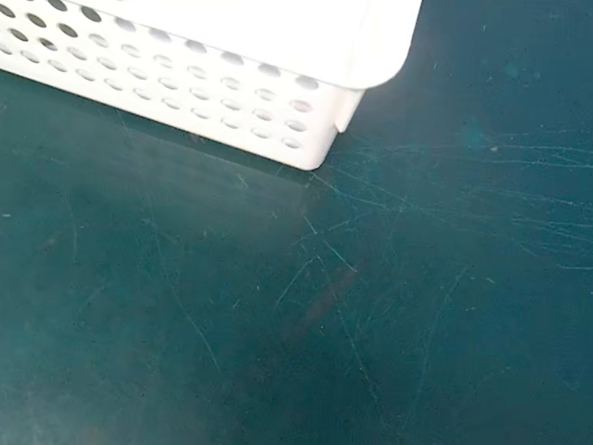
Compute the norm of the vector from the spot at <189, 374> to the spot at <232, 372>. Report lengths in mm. 20mm.
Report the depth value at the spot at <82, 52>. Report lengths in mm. 236mm.
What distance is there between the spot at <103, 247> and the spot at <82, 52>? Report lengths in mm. 85mm.
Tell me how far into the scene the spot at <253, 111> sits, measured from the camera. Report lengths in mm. 237mm.
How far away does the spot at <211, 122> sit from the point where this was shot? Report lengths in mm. 253mm.
